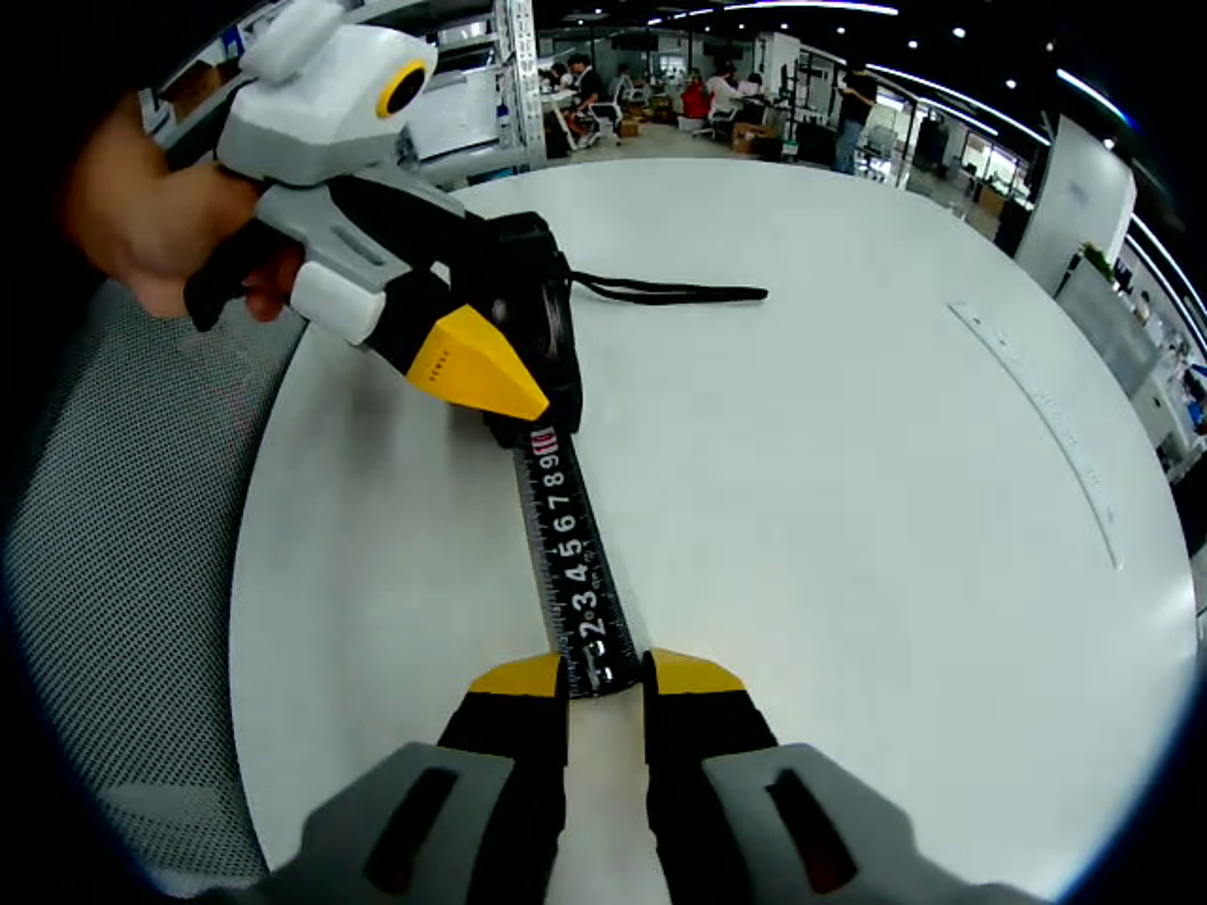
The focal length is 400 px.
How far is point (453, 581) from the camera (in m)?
0.141
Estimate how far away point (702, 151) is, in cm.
288.6
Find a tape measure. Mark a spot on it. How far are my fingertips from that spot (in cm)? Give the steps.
Where the fingertips would meet: at (622, 648), depth ≈ 12.5 cm
Tape measure: at (579, 602), depth ≈ 12.1 cm
Forward = object depth − fingertip depth = 12.1 − 12.5 = -0.4 cm
Right of the fingertips ≈ -1.4 cm
Down from the fingertips ≈ -1.9 cm
Distance = √(forward² + right² + down²) = √((-0.4)² + (-1.4)² + (-1.9)²) = 2.4 cm
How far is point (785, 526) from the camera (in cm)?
14.8
